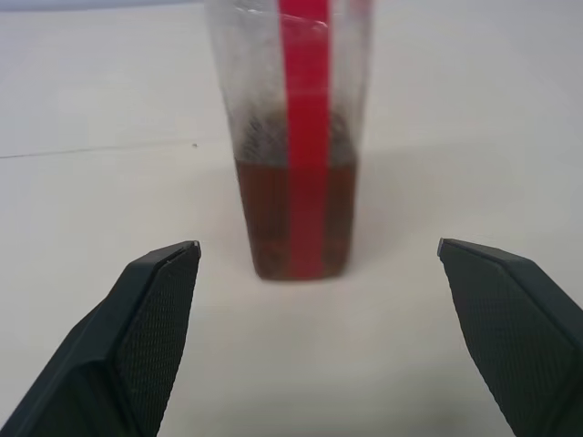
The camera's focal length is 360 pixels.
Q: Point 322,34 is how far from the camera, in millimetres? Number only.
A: 98
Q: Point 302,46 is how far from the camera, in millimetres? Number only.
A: 99
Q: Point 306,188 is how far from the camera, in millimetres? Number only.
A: 124
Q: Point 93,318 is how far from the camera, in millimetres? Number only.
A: 62
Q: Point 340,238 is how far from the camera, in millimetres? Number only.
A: 141
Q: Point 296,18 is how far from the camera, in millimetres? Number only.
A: 103
